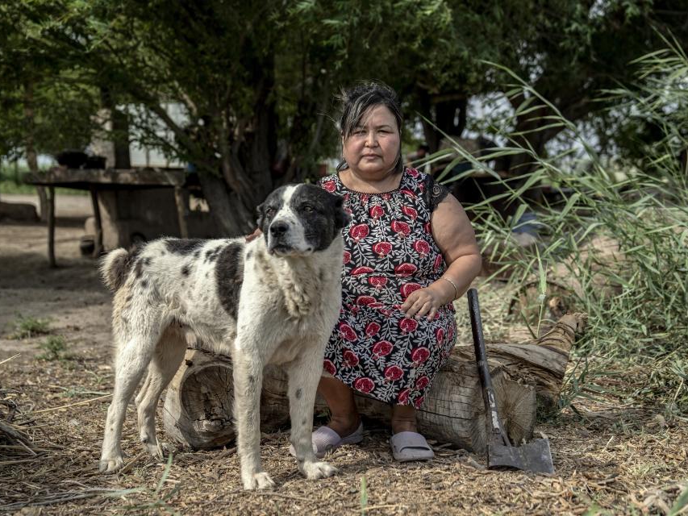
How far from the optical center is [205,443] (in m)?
3.51

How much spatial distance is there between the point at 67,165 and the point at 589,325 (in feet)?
28.0

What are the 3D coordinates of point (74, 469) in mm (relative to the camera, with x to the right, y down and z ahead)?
(-1193, 938, 3227)

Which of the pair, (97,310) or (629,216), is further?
(97,310)

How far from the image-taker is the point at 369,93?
3370 mm

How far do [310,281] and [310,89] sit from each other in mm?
6213

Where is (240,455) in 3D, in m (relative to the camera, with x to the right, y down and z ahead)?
(-0.42, 0.81, 2.96)

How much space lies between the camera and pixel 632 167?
992 cm

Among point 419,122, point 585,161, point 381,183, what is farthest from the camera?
point 419,122

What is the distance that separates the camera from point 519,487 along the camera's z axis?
288 centimetres

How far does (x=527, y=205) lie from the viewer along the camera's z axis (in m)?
4.37

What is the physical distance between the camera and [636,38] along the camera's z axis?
1028cm

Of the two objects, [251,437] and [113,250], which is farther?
[113,250]

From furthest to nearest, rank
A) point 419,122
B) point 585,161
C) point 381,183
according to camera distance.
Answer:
point 419,122 > point 585,161 > point 381,183

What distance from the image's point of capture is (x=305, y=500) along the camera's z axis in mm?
2802

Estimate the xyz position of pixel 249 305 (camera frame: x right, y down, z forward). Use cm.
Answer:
(-38, 19, 294)

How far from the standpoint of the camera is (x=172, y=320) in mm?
3296

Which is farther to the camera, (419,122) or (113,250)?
(419,122)

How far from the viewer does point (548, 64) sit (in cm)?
1008

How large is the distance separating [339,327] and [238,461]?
0.77m

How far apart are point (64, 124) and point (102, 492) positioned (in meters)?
6.68

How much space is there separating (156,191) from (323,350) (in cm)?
976

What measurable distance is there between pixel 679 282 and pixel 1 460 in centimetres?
379
